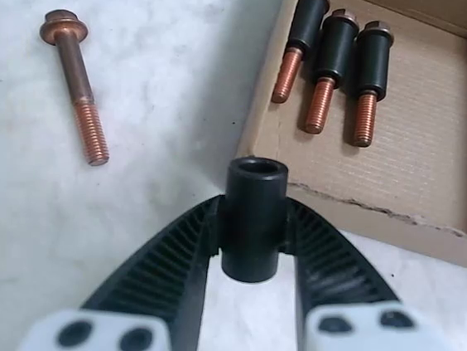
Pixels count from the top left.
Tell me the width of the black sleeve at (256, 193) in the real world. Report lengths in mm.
21
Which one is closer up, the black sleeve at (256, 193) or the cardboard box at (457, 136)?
black sleeve
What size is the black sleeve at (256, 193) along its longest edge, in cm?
4.2
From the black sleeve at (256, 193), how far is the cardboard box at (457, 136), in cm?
15.3
